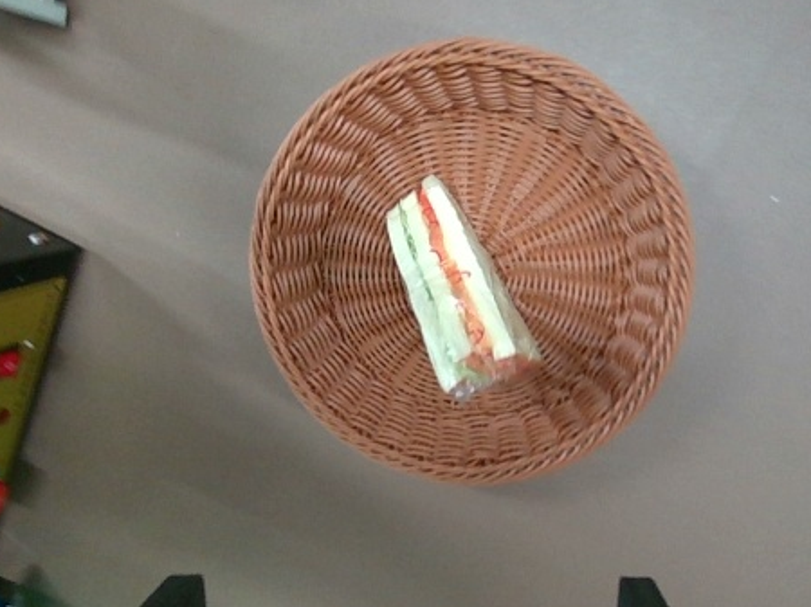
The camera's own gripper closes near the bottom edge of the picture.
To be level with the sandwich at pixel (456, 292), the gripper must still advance 271 millimetres.
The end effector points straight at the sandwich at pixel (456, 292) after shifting 6 millimetres to the right and 50 millimetres up.
